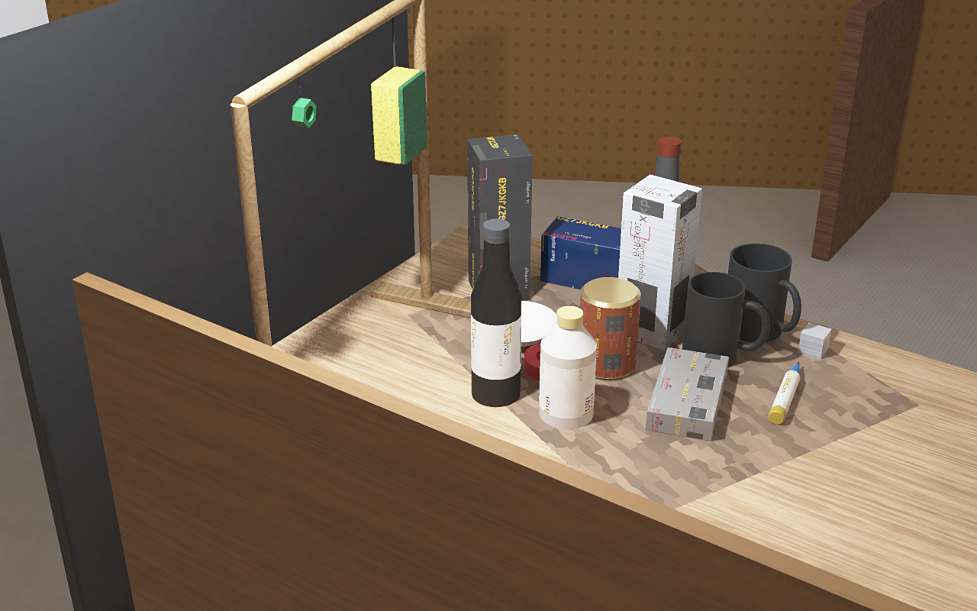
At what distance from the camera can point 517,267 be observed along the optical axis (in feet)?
5.594

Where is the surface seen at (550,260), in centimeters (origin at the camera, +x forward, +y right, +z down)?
(175.9, 8.7, -6.3)

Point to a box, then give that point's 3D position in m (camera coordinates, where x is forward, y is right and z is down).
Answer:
(500, 199), at (1.648, 0.016, -0.139)

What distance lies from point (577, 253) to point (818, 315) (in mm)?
1952

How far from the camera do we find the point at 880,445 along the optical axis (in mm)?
1445

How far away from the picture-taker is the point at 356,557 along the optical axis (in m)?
1.251

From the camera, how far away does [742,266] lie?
159.8cm

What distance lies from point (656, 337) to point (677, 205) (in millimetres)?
190

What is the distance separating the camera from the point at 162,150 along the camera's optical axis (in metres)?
1.545

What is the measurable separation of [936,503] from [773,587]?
0.482 metres

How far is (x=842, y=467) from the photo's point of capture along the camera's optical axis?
1.409 m

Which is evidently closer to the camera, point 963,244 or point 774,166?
point 963,244

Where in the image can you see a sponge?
(399, 115)

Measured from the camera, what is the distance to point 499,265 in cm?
143.0

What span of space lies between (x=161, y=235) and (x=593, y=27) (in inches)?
105.56

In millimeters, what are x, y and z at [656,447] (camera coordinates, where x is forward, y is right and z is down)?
(1441, 193, 164)

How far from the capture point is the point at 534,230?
397.2 cm

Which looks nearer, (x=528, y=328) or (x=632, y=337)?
(x=632, y=337)

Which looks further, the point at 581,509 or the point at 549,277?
the point at 549,277
